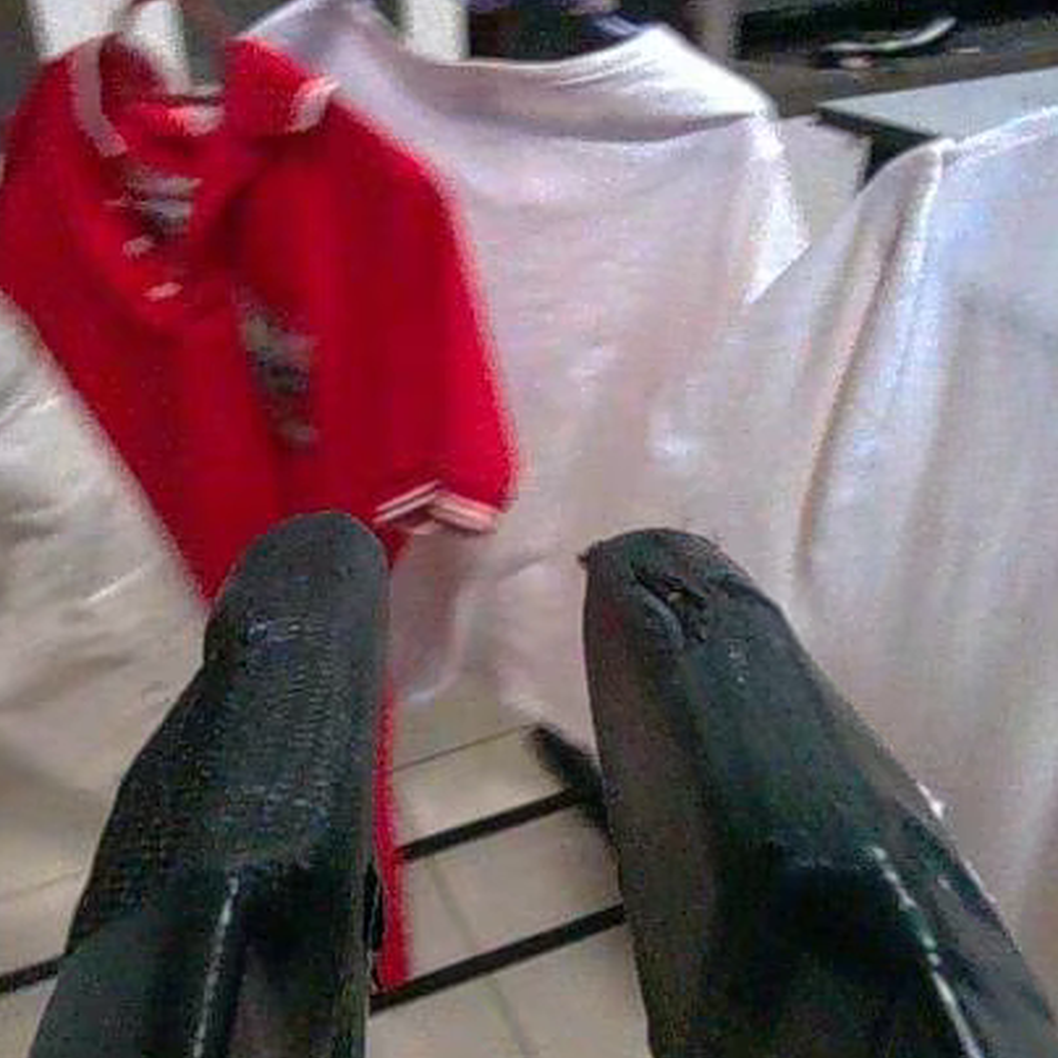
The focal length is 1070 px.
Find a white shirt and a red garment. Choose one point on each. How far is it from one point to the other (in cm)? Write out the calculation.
White shirt: pixel (616, 176), depth ≈ 59.6 cm
Red garment: pixel (244, 284), depth ≈ 57.3 cm
Offset across the image ≈ 21.4 cm
Depth offset = 59.6 - 57.3 = 2.3 cm
Straight-line distance = √(offset across the image² + depth offset²) = √(21.4² + 2.3²) = 21.5 cm
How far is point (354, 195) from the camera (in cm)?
52.2
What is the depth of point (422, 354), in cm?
53.4
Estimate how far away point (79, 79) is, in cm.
56.9
